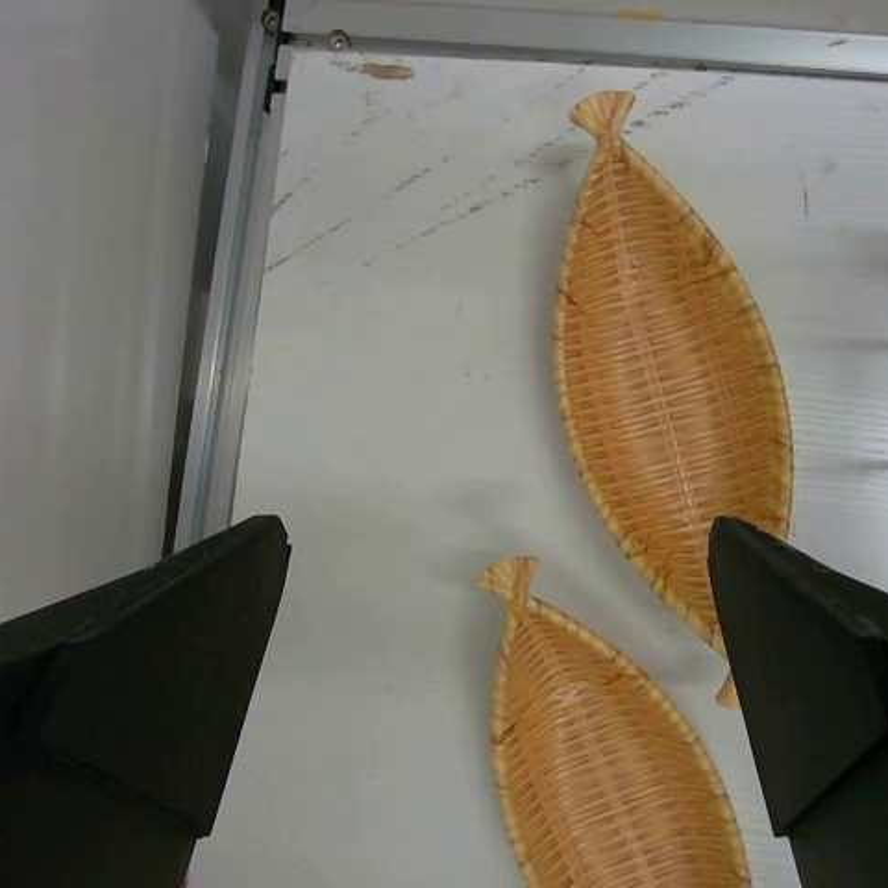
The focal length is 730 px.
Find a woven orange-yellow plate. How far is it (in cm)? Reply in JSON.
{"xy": [613, 796], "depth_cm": 36.9}
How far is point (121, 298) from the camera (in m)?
0.435
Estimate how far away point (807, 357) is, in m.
0.375
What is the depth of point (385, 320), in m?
0.398
